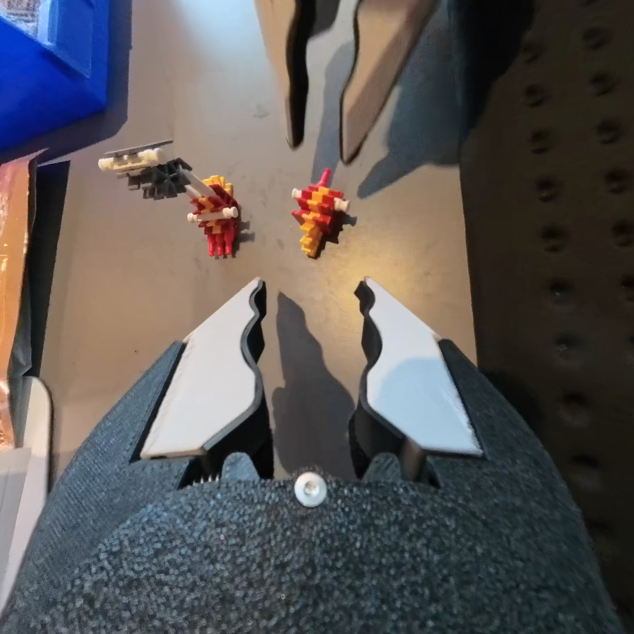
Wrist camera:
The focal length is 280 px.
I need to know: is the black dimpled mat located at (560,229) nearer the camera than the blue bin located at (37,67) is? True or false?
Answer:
True.
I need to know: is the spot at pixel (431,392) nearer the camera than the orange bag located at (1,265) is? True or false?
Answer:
True.
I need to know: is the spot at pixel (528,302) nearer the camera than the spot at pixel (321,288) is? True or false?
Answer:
True.
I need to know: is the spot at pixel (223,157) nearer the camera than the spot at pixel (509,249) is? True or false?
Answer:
False.
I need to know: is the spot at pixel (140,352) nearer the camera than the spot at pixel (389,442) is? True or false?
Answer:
False.
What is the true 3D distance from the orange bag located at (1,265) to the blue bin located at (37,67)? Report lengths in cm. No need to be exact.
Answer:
14 centimetres.
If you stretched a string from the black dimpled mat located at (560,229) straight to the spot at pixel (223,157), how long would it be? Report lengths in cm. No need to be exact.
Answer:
20 centimetres.
